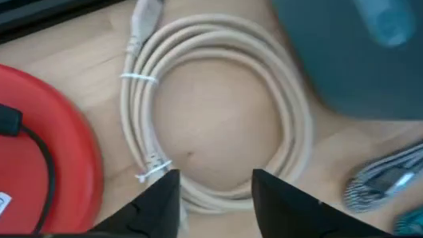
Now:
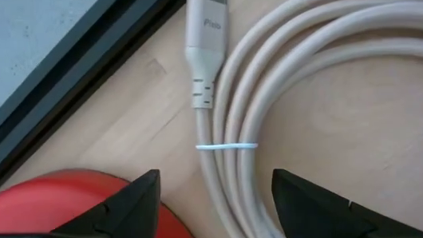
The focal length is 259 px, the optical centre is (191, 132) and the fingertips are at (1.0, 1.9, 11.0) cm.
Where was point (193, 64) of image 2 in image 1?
[134, 26]
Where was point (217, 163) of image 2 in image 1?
[131, 89]
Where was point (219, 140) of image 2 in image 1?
[136, 74]
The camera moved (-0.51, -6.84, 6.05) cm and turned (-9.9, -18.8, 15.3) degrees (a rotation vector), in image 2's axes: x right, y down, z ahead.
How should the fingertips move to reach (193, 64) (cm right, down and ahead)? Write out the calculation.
Same point in image 1: (134, 26)
Lens distortion: small
With the camera's turn undone = (134, 26) rotated by (9.9, 18.8, -15.3) degrees = (185, -16)
Disparity in y = -16 - 64 = -80 px
Pixels from centre = -16 - 132 = -148 px
Depth = (focal length * move down - pixels from centre * move ahead) / disparity = (259 * (-6.84) - (-148) * 6.05) / (-80) = (-1771.56 - (-895.4)) / (-80) = -876.16 / (-80) = 11.0 cm
Right of the camera = (x - centre x) * depth / focal length = (193 - 191) * 11.0 / 259 = 0.1 cm
Down from the camera = (y - centre y) * depth / focal length = (64 - 132) * 11.0 / 259 = -2.9 cm
Offset = (right, down, depth) - fingertips = (0.1, -2.9, 11.0) - (1.0, 1.9, 11.0) = (-0.9, -4.8, 0.0) cm
Would closing now pinch that exact spot? no
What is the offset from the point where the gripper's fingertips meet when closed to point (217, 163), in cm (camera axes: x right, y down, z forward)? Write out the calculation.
Same point in image 1: (131, 89)
Lens distortion: small
With the camera's turn undone = (131, 89) rotated by (9.9, 18.8, -15.3) degrees = (200, 50)
Disparity in y = 50 - 163 = -113 px
Pixels from centre = 50 - 132 = -82 px
Depth = (focal length * move down - pixels from centre * move ahead) / disparity = (259 * (-6.84) - (-82) * 6.05) / (-113) = (-1771.56 - (-496.1)) / (-113) = -1275.46 / (-113) = 11.3 cm
Right of the camera = (x - centre x) * depth / focal length = (217 - 191) * 11.3 / 259 = 1.1 cm
Down from the camera = (y - centre y) * depth / focal length = (163 - 132) * 11.3 / 259 = 1.4 cm
Offset = (right, down, depth) - fingertips = (1.1, 1.4, 11.3) - (1.0, 1.9, 11.0) = (0.1, -0.5, 0.3) cm
Would closing now pinch that exact spot? yes
